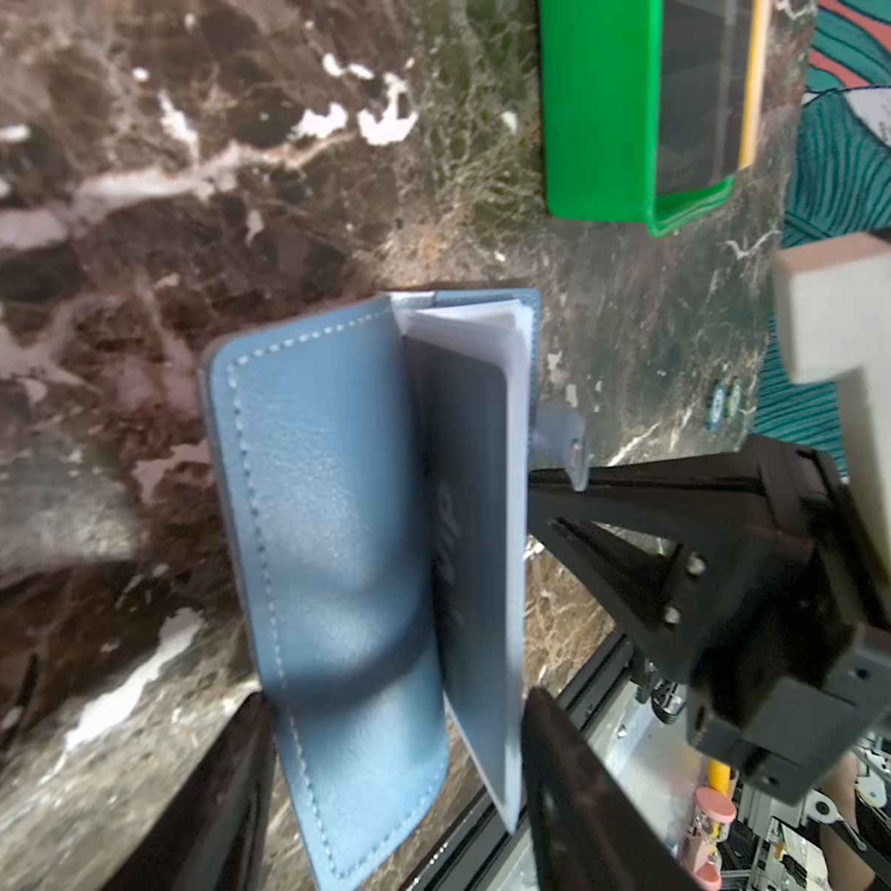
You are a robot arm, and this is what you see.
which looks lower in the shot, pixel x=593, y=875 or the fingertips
pixel x=593, y=875
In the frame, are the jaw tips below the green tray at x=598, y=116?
yes
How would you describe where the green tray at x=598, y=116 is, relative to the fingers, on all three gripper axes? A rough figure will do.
right: 7cm / up: 10cm / forward: 12cm
